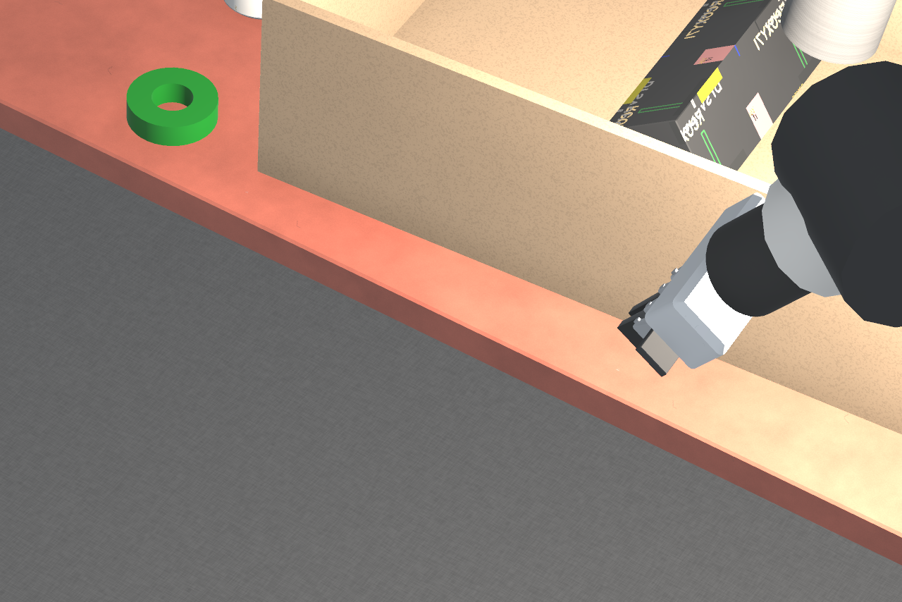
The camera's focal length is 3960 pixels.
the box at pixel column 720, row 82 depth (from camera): 9.7 feet
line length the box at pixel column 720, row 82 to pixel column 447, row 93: 0.8 feet
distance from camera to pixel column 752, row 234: 7.6 feet
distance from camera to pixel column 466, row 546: 12.0 feet
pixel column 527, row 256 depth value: 9.5 feet
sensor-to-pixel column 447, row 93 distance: 9.3 feet
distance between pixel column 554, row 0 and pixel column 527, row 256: 1.1 feet
